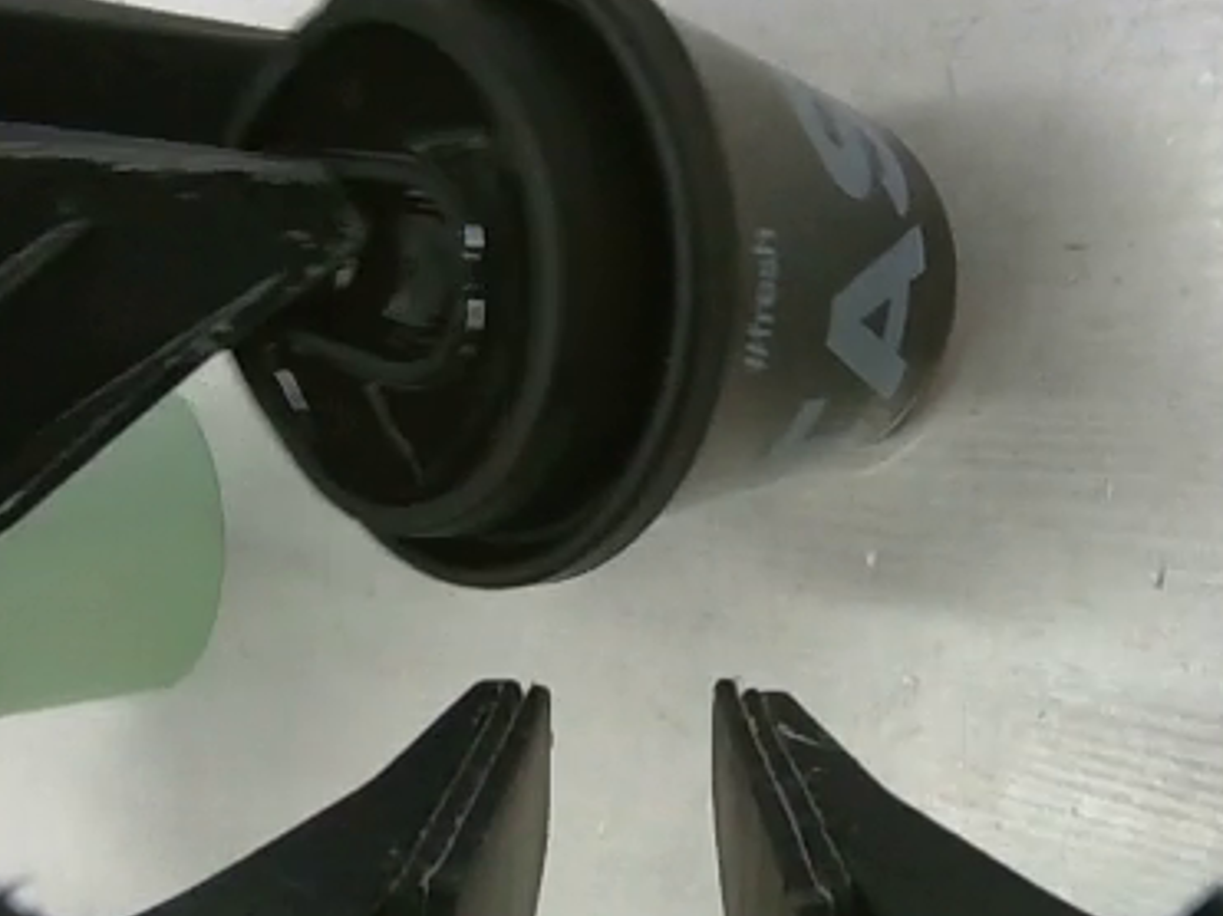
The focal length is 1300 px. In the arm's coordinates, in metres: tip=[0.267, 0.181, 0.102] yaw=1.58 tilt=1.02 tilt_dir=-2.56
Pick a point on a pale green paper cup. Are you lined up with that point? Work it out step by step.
Pale green paper cup: at (93, 604)
Where the gripper would land if lowered vertically: (996, 566)
Gap right in the picture ≈ -0.257 m
Gap up in the picture ≈ -0.032 m
Picture right, in the arm's axes = (cos(yaw), sin(yaw)) = (cos(1.58), sin(1.58)) = (-0.009, 1.000)
Picture up, in the arm's axes = (-sin(yaw), cos(yaw)) = (-1.000, -0.009)
Move = gap right · picture right + gap up · picture up = -0.257 · (-0.009, 1.000) + (-0.032) · (-1.000, -0.009) = (0.034, -0.257) m
Target = tip + move = (0.267, 0.181) + (0.034, -0.257) = (0.301, -0.076) m
Length of the move = √(0.034² + (-0.257)²) = 0.259 m
Lined up (within 0.02 m)? 0.259 ≥ 0.02, so no
